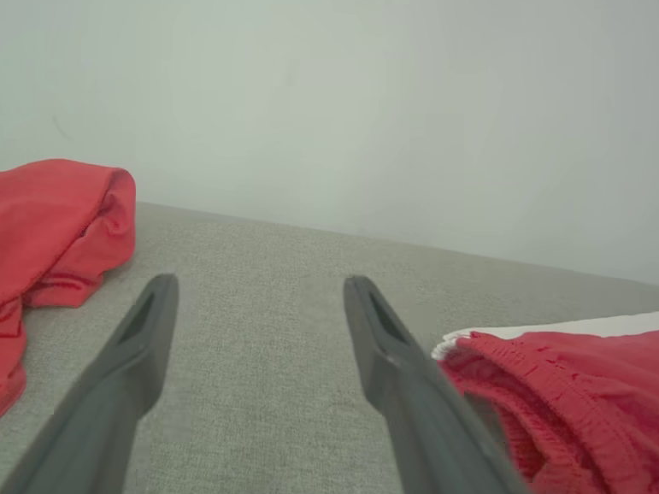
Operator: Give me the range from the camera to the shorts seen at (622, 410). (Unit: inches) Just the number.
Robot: 8.5
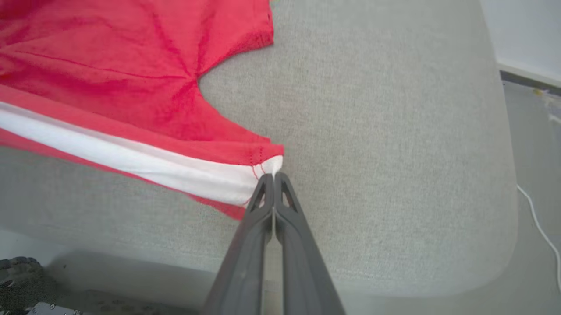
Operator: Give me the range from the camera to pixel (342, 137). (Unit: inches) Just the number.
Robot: 9.2
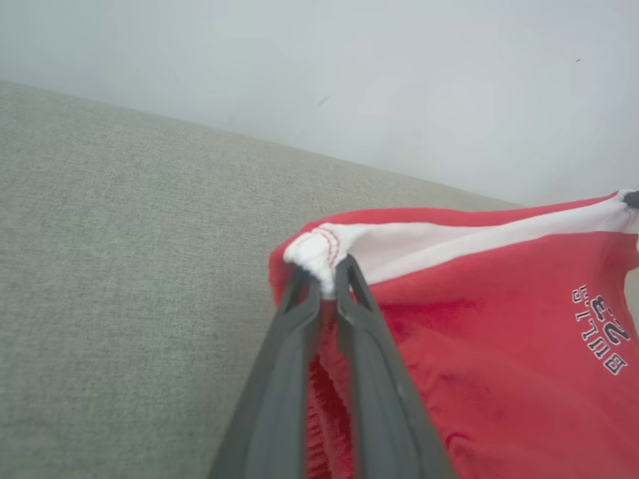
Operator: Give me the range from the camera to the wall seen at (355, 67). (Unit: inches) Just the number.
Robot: 18.3
